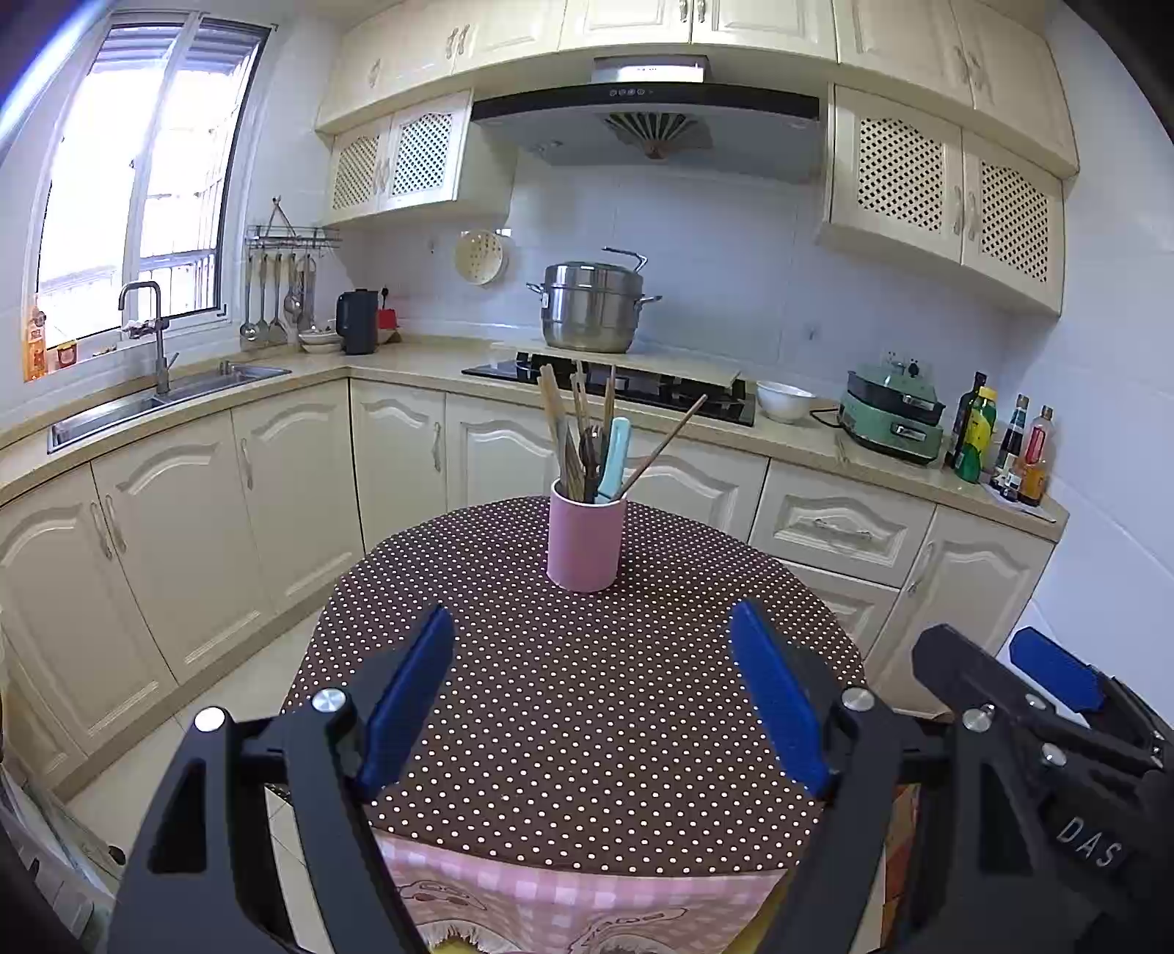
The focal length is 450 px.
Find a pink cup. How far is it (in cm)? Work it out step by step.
Pixel: (585, 538)
Opposite edges: (548, 535), (620, 543)
Span in the image = √((620 − 548)² + (543 − 535)²) = 72 px
Actual span ≈ 7.9 cm
Distance from the camera = focal length × actual span / span in the image = 450 × 7.9 / 72 = 49.4 cm
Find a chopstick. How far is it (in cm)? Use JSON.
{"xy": [617, 494], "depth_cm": 49.0}
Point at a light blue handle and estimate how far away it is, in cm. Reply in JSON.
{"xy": [621, 428], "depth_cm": 50.7}
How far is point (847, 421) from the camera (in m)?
1.05
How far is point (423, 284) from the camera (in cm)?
170.3
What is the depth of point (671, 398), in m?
1.11
